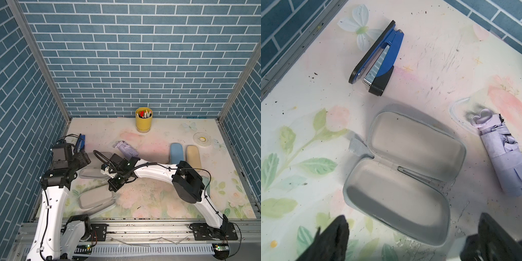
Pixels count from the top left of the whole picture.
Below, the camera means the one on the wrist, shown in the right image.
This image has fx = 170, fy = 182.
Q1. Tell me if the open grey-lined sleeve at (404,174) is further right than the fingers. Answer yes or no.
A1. No

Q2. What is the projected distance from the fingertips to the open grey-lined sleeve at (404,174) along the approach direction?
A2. 170 mm forward.

